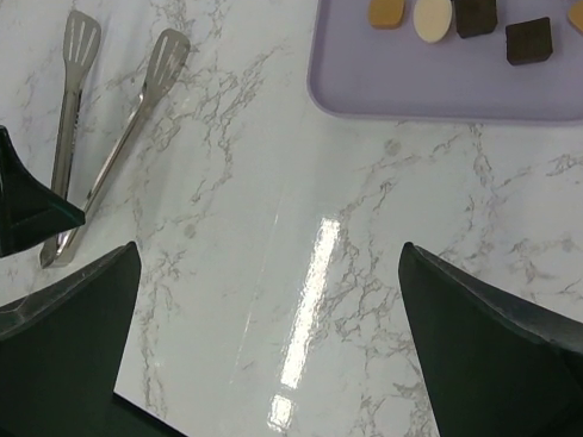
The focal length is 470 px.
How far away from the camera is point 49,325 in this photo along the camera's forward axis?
8.9 cm

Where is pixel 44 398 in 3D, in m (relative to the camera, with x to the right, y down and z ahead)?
(-0.047, 0.034, 0.088)

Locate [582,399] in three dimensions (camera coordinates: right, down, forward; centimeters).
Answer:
(3.9, 2.4, 6.4)

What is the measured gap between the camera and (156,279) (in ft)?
1.43

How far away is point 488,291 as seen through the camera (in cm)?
10.5

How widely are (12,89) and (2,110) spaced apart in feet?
0.09

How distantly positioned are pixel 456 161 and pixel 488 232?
0.06 meters

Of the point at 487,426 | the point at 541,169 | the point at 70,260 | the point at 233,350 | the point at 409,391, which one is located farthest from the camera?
the point at 70,260

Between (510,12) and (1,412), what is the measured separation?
1.228 ft

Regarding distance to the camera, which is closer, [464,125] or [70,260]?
[464,125]

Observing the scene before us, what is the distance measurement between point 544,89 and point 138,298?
1.241 ft

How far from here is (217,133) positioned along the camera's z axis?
42.3cm

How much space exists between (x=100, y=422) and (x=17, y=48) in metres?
0.59

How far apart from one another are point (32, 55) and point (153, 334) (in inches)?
14.68

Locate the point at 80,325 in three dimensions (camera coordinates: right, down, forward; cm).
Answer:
(-4.7, 2.4, 10.4)

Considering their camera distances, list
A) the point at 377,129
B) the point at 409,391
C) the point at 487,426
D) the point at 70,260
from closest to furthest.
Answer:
the point at 487,426 < the point at 409,391 < the point at 377,129 < the point at 70,260

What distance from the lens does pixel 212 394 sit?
0.40 metres

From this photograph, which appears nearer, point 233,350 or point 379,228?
point 379,228

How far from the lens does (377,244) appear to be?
35.7cm

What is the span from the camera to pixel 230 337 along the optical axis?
0.40 metres

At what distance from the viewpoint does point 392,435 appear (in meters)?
0.34

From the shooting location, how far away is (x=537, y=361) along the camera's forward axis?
7.5 centimetres

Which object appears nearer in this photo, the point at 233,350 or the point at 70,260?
the point at 233,350
